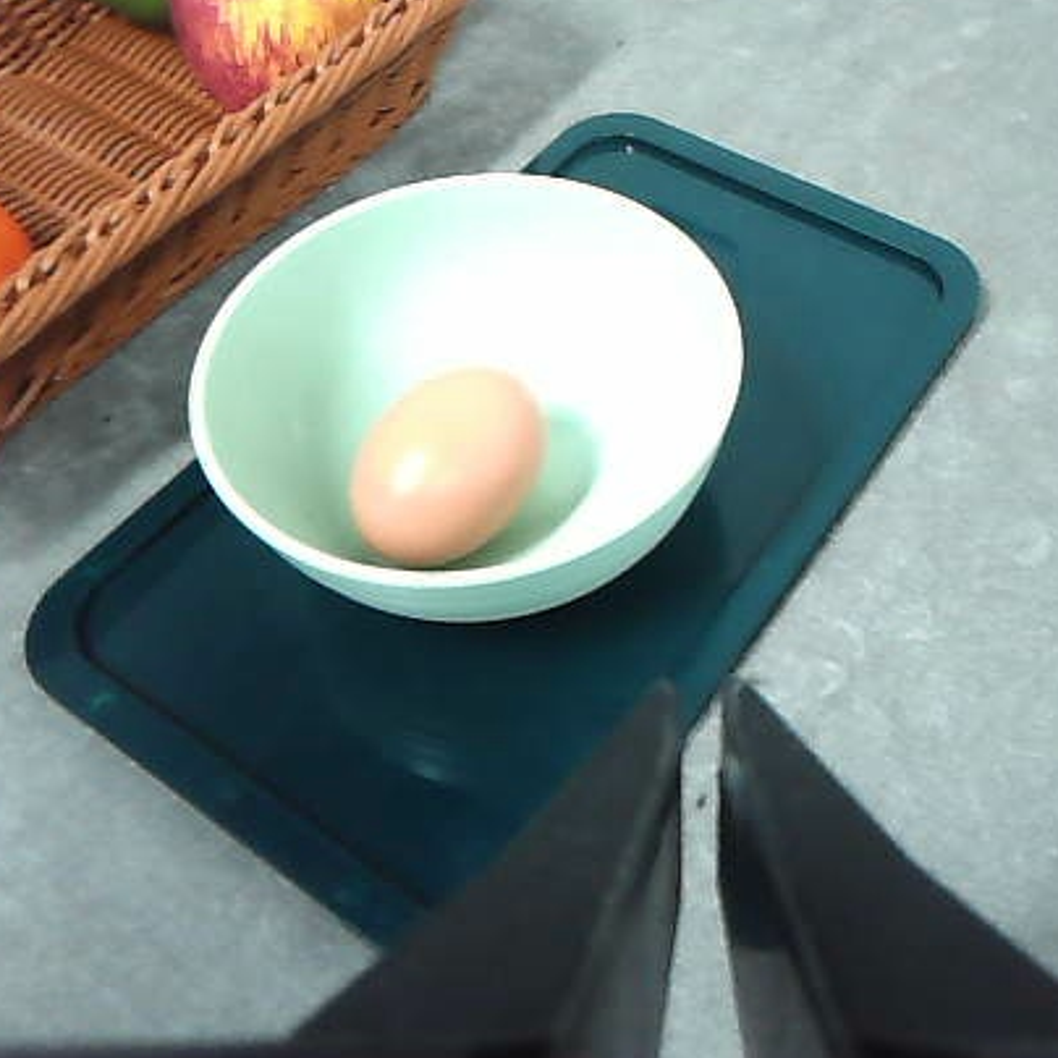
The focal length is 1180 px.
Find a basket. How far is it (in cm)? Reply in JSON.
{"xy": [87, 129], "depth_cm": 42.8}
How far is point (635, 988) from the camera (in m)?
0.087
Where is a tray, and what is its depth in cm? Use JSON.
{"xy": [834, 315], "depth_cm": 38.0}
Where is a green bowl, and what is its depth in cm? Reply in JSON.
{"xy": [629, 396], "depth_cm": 33.3}
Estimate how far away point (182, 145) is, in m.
0.423
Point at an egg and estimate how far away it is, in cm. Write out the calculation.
Position in the image: (446, 467)
Endpoints: (369, 546), (528, 386)
Span in pixels = √((528 − 369)² + (546 − 386)²) = 226 px
Real span ≈ 5.8 cm
Depth = focal length × real span ÷ span in pixels = 1180 × 5.8 ÷ 226 = 30.3 cm
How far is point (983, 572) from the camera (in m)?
0.326
